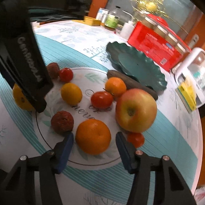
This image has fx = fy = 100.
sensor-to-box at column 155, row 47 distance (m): 0.369
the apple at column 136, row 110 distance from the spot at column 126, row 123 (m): 0.024
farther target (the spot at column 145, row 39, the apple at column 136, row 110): spot at column 145, row 39
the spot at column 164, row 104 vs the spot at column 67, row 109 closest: spot at column 67, row 109
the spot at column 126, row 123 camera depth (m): 0.131
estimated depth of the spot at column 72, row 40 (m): 0.277
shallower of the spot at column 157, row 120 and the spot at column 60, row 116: spot at column 60, row 116
